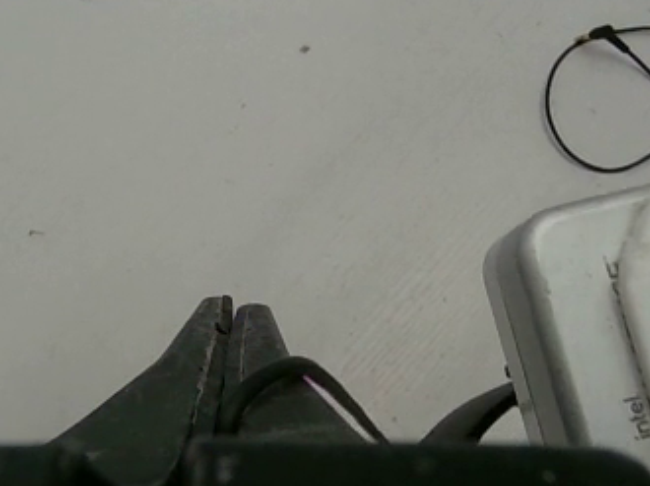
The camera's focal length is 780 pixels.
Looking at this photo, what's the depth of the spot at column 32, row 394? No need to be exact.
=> 43 cm
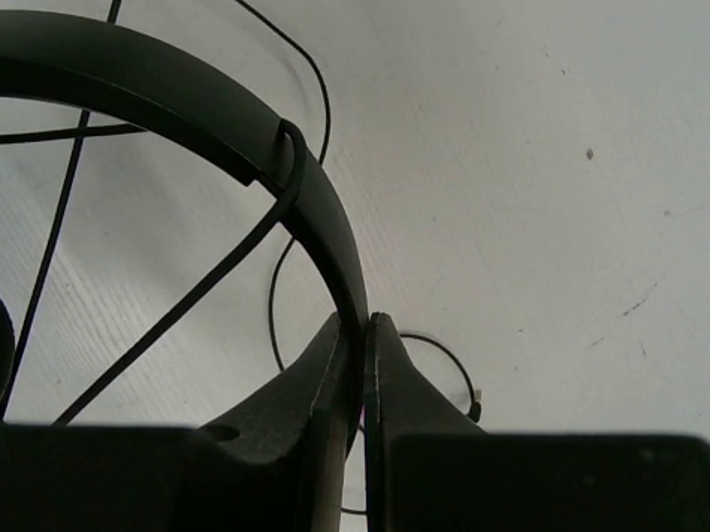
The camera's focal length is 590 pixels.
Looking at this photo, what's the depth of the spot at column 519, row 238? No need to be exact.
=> 37 cm
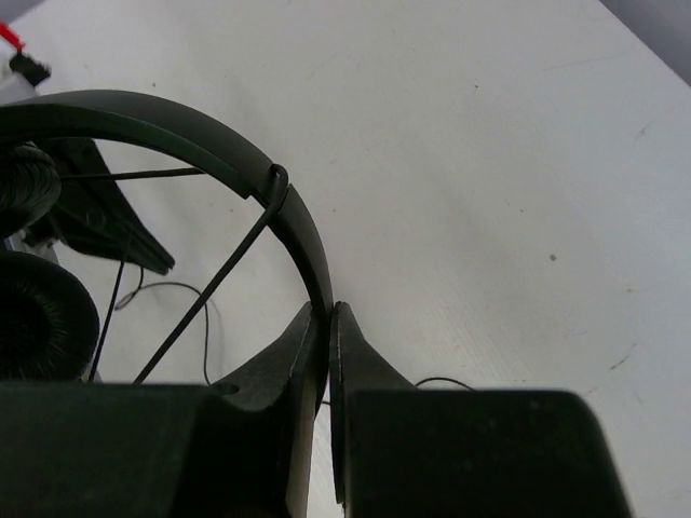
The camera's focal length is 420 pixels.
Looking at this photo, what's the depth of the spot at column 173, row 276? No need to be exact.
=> 48 cm
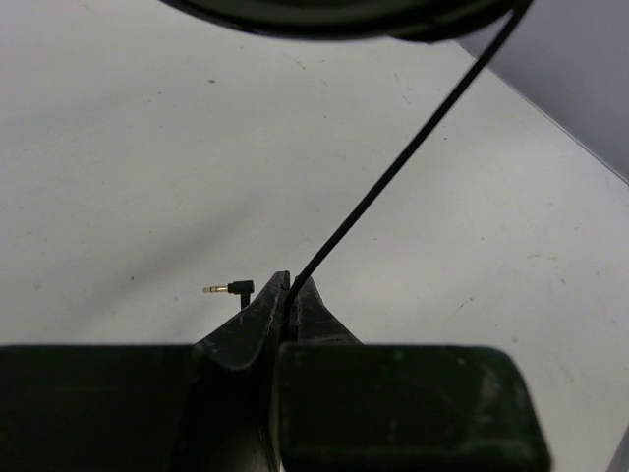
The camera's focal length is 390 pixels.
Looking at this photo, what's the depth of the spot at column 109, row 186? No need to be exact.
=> 31 cm
